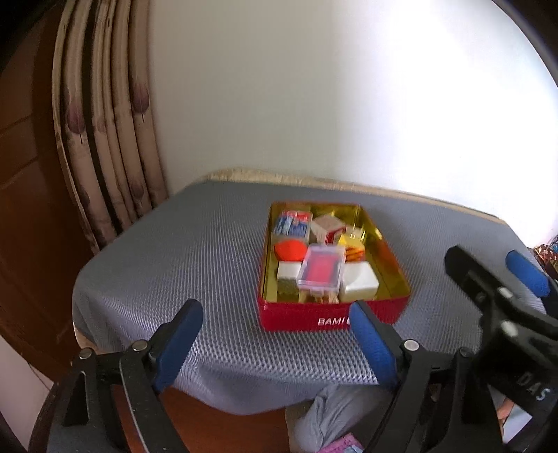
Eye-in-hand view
[INFO] nearer to lens (the surface at [234, 350] / the surface at [309, 299]): the surface at [234, 350]
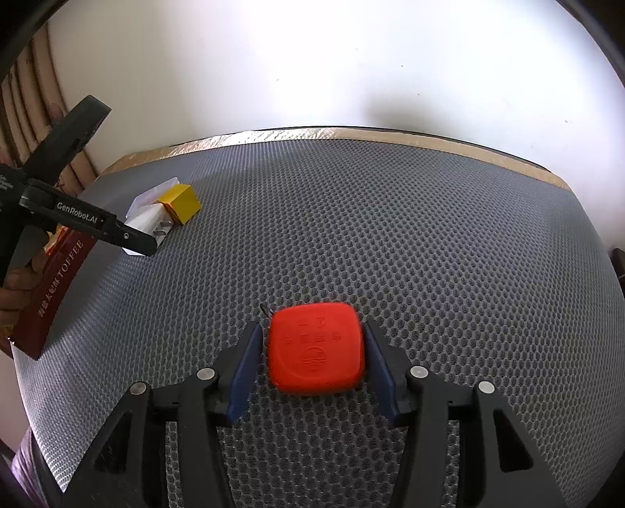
[INFO] nearer to lens (the surface at [278, 243] / the surface at [167, 337]): the surface at [167, 337]
